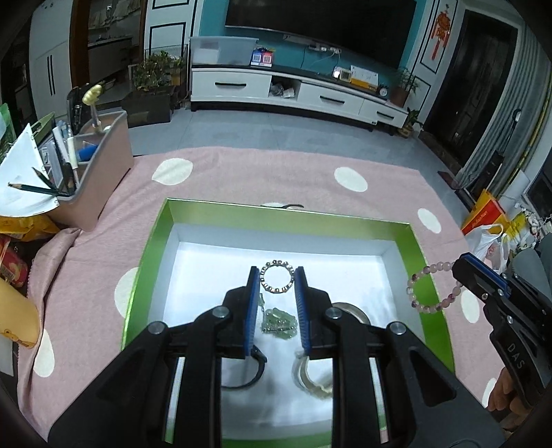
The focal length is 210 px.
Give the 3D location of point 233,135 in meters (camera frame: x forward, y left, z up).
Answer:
(1.295, 0.278, 0.544)

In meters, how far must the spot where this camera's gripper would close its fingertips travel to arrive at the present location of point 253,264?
0.108

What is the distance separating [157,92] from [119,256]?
1520 millimetres

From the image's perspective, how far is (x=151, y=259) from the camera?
15.3 cm

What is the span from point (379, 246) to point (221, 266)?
19.7 cm

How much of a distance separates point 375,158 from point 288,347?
1632mm

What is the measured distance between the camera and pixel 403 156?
1.687 meters

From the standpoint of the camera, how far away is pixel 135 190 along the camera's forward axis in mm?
272

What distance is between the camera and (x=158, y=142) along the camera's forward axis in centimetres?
112.8

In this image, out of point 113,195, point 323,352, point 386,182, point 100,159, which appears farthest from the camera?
point 386,182

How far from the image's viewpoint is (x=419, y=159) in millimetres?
1738

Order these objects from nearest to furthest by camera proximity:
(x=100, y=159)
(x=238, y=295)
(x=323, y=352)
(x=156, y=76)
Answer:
(x=323, y=352) → (x=238, y=295) → (x=100, y=159) → (x=156, y=76)

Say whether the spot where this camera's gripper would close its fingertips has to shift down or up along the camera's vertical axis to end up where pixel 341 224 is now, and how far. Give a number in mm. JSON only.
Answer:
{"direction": "up", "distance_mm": 28}

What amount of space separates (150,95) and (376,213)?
1.574 metres

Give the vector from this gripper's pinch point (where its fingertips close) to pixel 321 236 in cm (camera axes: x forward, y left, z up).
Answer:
(9.9, -5.1, 1.4)

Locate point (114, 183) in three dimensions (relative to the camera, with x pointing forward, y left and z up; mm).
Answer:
(261, 255, 54)

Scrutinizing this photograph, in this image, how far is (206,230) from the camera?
8.57 inches

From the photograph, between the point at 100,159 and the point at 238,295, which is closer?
the point at 238,295

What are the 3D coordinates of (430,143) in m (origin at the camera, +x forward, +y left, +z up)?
(2.068, -1.986, 0.958)

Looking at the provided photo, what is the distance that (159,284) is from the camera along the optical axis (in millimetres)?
170

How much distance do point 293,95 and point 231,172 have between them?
153.2 centimetres

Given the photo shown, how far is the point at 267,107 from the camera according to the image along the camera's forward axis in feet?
5.158

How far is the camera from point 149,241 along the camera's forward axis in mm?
149

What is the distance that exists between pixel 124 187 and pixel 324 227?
302mm

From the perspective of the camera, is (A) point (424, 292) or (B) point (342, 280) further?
(B) point (342, 280)

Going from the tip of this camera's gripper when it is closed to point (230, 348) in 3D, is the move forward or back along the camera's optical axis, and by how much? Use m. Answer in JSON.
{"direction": "back", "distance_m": 0.065}

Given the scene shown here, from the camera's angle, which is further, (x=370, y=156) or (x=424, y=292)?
(x=370, y=156)
